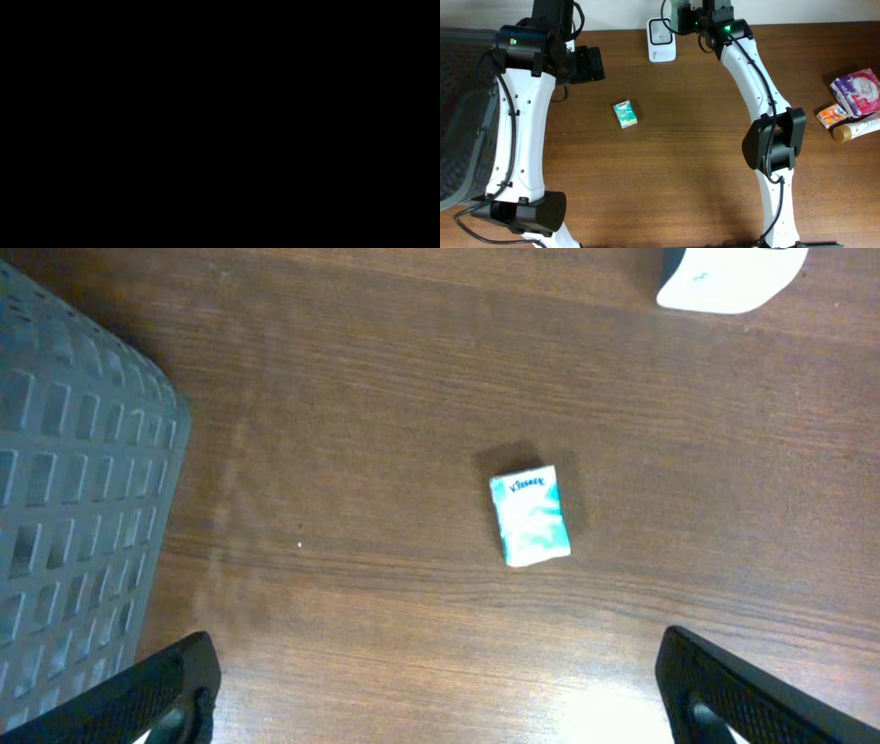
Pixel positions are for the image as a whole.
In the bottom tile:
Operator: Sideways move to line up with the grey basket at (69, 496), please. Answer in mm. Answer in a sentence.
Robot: Measured left/right from the fingertips, the grey basket at (69, 496) sits 205 mm to the left.
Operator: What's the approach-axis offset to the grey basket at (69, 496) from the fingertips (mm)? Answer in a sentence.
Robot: The grey basket at (69, 496) lies ahead of the gripper tips, along the gripper axis, by 148 mm.
